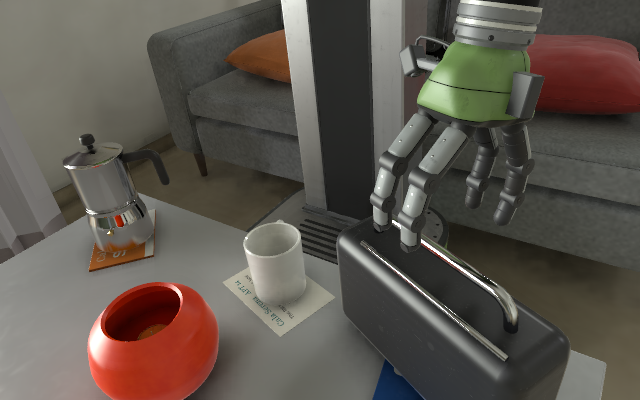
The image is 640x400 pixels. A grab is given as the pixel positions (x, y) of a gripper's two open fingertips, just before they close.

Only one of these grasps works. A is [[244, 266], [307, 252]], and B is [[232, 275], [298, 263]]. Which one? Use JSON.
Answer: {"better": "A", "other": "finger_hits_object"}

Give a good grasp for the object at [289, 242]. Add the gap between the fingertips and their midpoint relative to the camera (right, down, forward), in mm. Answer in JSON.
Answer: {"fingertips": [[243, 262], [306, 249]], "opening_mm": 90, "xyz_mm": [-63, 79, 638]}

